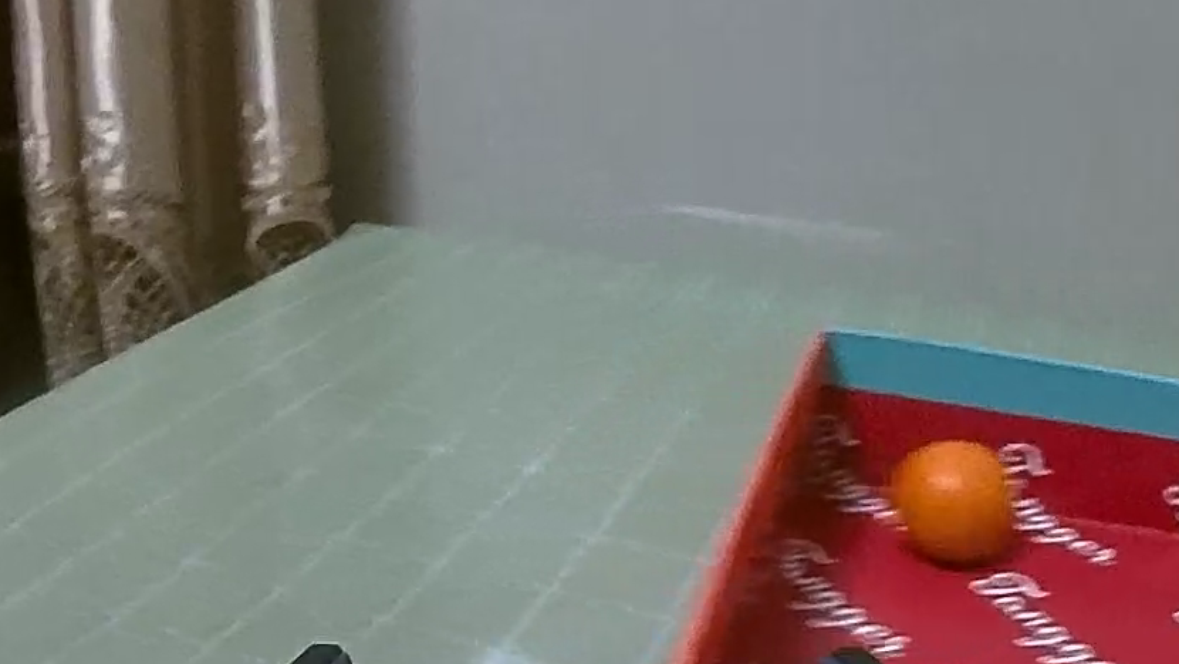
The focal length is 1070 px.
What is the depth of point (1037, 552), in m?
0.327
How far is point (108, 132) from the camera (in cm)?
60.8
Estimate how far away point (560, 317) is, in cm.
52.8
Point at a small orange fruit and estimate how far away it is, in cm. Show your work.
Pixel: (948, 491)
Edges: (939, 442), (965, 563)
Span in the image = √((965 - 939)² + (563 - 442)²) = 124 px
Real span ≈ 3.9 cm
Depth = focal length · real span / span in the image = 1070 · 3.9 / 124 = 33.7 cm
